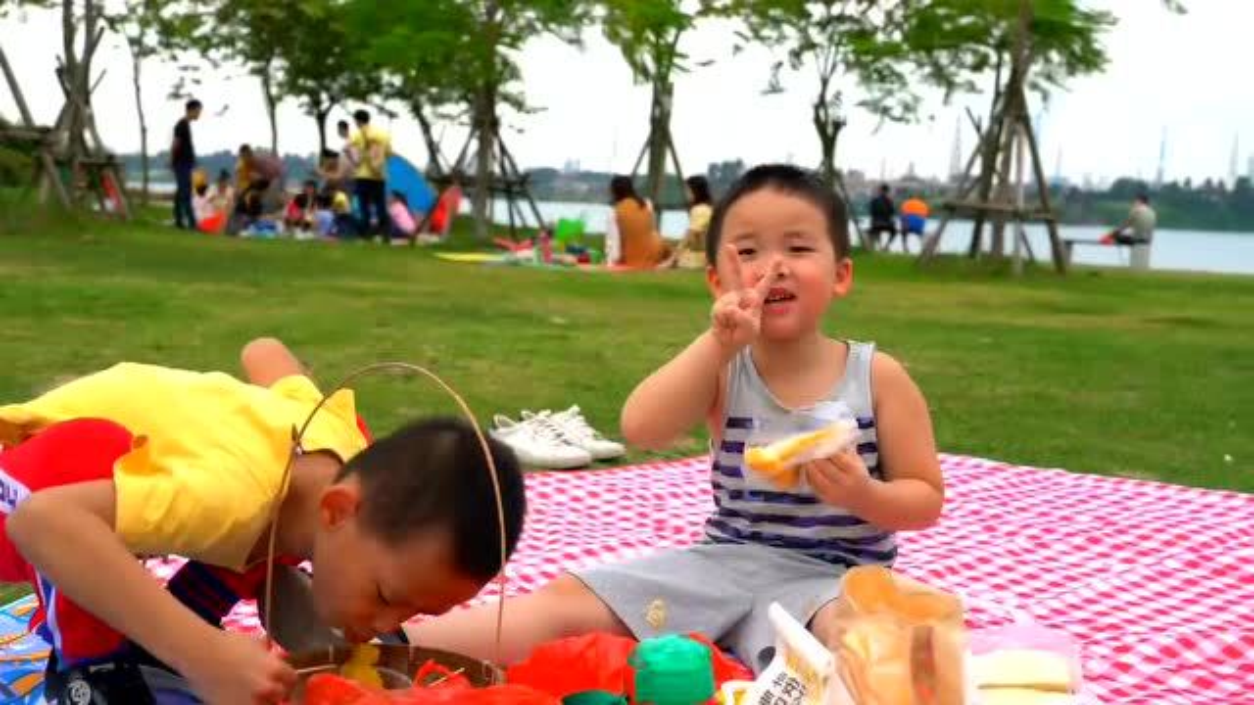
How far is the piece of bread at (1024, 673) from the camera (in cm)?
209.0
